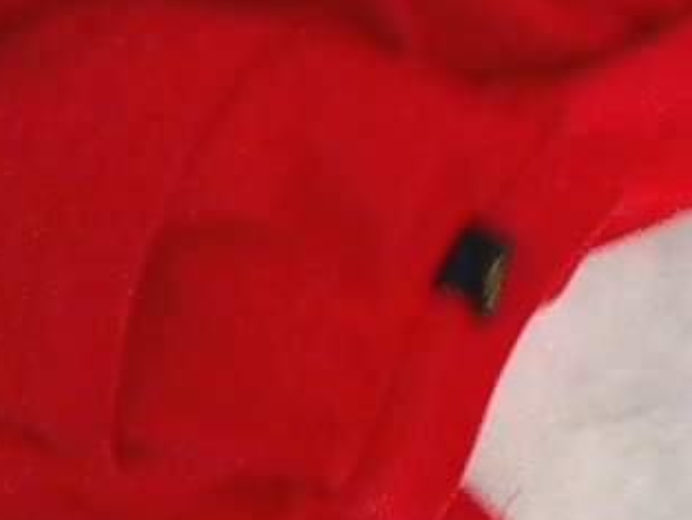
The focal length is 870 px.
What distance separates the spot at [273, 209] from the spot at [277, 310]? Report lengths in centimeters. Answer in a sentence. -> A string stretched from the spot at [273, 209] to the spot at [277, 310] would measure 2.1cm.
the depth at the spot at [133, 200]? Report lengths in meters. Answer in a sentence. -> The camera is separated from the spot at [133, 200] by 0.162m.
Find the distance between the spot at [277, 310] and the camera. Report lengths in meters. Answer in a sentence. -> Along the camera's viewing axis, the spot at [277, 310] is 0.182m out.
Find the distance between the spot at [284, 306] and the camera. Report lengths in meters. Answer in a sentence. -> The camera sees the spot at [284, 306] at a depth of 0.182m.
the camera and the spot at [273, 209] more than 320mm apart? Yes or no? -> no
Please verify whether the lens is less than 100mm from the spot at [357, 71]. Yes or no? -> no
